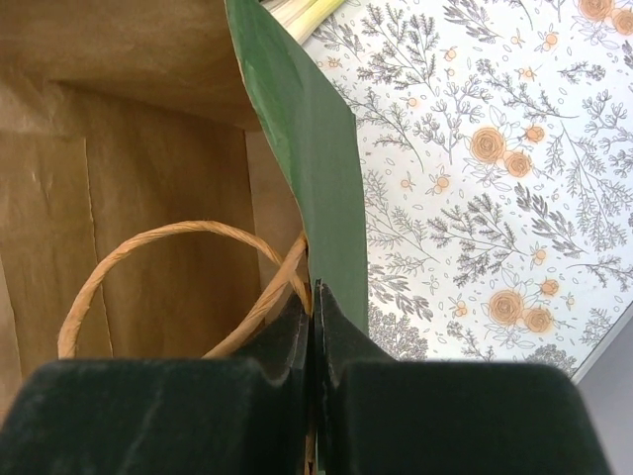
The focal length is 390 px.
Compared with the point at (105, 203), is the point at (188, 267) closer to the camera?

no

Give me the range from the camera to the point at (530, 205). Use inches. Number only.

17

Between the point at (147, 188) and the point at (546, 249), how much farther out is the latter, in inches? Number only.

8

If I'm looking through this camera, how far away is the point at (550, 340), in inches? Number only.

17

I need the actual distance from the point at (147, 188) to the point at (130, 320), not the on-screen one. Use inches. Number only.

3

